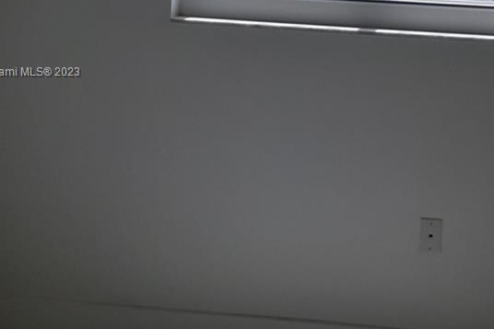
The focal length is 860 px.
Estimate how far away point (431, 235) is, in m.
2.846
